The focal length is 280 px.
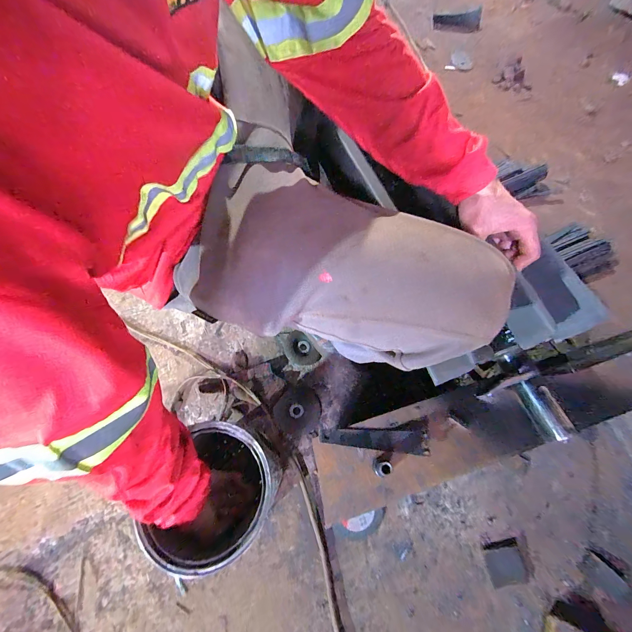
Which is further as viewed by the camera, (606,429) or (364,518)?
(606,429)

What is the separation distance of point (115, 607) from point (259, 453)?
15.81 inches

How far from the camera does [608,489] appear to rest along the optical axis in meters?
0.534

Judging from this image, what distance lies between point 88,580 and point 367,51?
2.872ft

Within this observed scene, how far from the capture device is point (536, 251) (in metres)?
0.344

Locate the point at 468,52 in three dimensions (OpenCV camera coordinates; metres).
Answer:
(0.625, -1.081, 1.165)

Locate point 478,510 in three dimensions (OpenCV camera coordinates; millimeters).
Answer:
(294, 352, 513)

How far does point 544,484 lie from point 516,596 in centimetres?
18.5

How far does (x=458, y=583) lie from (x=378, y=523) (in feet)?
0.479

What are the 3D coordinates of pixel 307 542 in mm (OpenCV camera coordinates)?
(-14, 395, 495)

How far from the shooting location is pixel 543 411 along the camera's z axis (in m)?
0.374

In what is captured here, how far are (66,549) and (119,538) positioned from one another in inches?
3.57

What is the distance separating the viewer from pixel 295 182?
35.0 cm

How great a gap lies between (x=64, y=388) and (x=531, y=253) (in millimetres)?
475

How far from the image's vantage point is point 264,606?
45.4 cm

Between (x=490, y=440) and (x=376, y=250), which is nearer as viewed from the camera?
(x=376, y=250)

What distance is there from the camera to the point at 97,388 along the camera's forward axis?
0.201 metres

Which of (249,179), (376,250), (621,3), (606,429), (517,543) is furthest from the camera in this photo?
(621,3)

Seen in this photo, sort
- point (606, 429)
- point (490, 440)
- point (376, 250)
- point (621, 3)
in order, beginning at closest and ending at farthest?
point (376, 250), point (490, 440), point (606, 429), point (621, 3)

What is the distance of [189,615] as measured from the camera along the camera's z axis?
45.9cm

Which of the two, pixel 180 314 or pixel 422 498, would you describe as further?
pixel 180 314

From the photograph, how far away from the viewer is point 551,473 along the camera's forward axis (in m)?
0.533

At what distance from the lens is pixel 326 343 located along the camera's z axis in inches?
23.90
